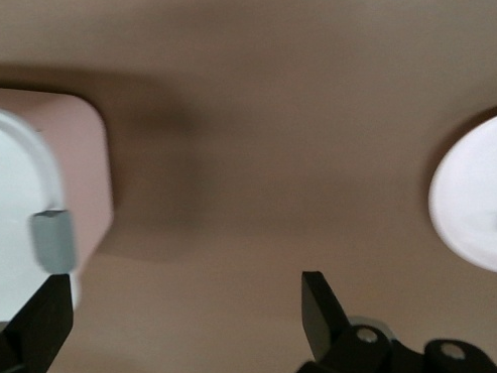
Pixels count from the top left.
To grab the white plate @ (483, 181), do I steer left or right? Right.
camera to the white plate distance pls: ~387 mm.
